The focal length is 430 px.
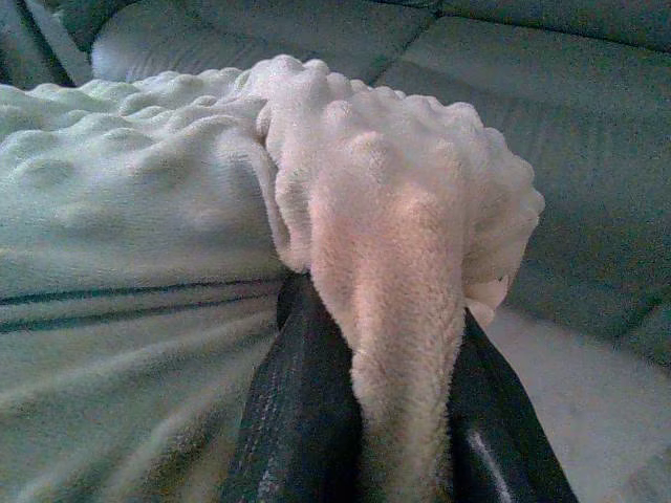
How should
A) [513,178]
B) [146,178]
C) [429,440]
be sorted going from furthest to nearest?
[513,178] → [146,178] → [429,440]

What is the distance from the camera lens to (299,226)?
0.271ft

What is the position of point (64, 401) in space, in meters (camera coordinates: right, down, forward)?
(-0.047, 0.027, 0.073)

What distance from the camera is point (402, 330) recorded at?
0.06 metres

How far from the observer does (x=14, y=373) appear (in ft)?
0.24

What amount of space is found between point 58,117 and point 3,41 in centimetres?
116.5

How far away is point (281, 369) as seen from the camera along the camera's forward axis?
6.3 cm

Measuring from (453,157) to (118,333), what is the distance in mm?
78

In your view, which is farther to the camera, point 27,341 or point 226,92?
point 226,92

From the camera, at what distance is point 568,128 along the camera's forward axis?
590mm

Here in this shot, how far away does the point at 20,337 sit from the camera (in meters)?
0.08

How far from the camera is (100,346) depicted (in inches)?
3.22

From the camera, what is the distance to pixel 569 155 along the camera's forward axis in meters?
0.54

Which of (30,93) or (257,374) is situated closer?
(257,374)

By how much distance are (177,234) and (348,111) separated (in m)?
0.05

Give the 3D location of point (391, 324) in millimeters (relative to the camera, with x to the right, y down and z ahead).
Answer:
(8, 11, 61)

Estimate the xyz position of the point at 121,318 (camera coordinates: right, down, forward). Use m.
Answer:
(-0.044, 0.015, 0.086)

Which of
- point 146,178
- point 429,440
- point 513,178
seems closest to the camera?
point 429,440

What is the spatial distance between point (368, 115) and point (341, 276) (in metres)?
0.06

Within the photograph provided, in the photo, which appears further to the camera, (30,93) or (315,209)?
(30,93)

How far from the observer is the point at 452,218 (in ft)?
0.23

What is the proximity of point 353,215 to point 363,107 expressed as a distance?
0.06 m
